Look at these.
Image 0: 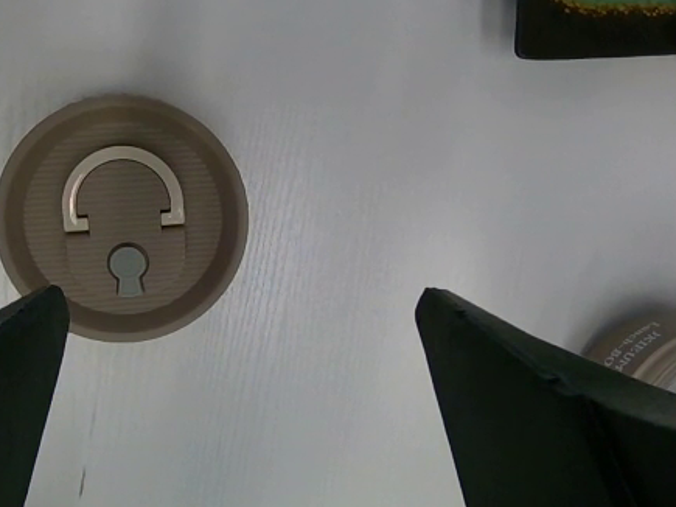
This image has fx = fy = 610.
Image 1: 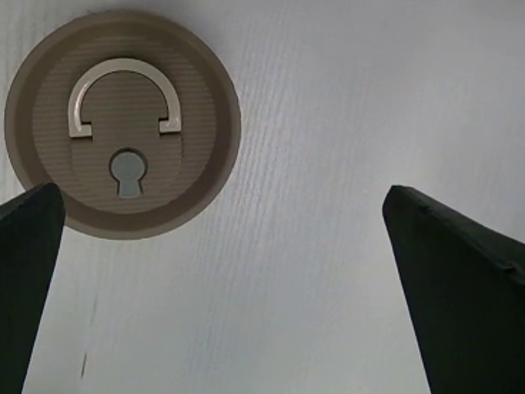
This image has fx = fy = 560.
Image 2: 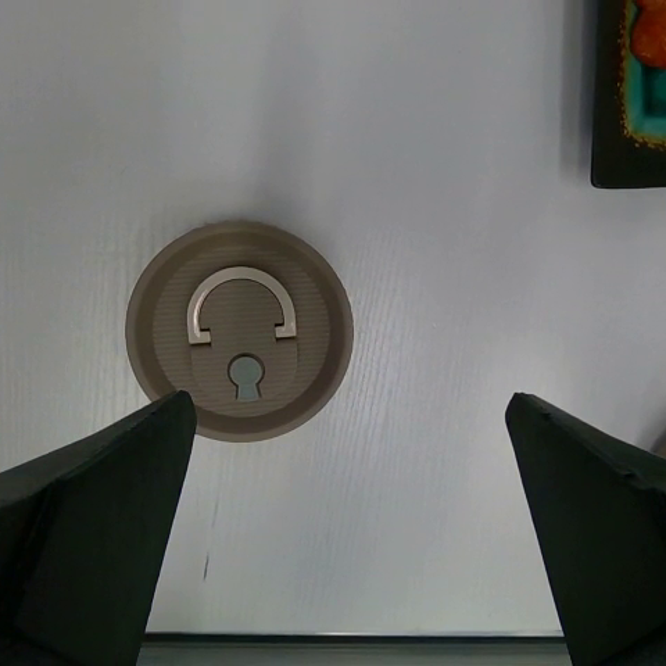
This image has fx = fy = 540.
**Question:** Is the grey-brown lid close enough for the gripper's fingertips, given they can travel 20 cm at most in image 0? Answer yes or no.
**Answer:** Yes.

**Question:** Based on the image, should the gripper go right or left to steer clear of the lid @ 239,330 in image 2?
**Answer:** right

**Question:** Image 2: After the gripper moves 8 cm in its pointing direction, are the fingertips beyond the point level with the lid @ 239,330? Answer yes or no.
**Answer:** No.

